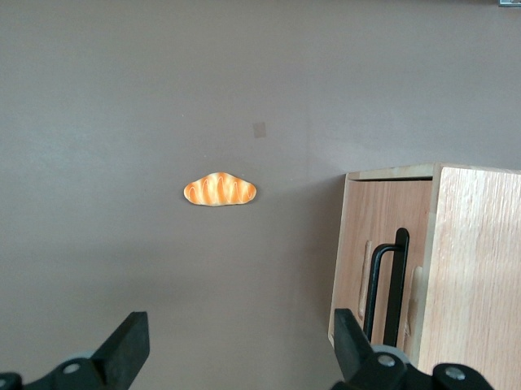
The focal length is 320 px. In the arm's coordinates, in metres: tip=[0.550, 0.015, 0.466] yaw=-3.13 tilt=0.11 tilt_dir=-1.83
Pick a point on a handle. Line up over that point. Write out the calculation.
Handle: pixel (389, 284)
Where the gripper would land: (248, 211)
Offset right in the image: about 0.183 m
Offset up in the image: about -0.073 m
Image right, in the arm's axes = (cos(yaw), sin(yaw)) = (cos(-3.13), sin(-3.13)) = (-1.000, -0.012)
Image up, in the arm's axes = (-sin(yaw), cos(yaw)) = (0.012, -1.000)
Move = offset right * image right + offset up * image up = 0.183 * (-1.000, -0.012) + (-0.073) * (0.012, -1.000) = (-0.184, 0.071) m
New position = tip + move = (0.550, 0.015) + (-0.184, 0.071) = (0.366, 0.086) m
Distance to move = sqrt((-0.184)^2 + 0.071^2) = 0.197 m
Already lined up (within 0.02 m)? 0.197 >= 0.02, so no
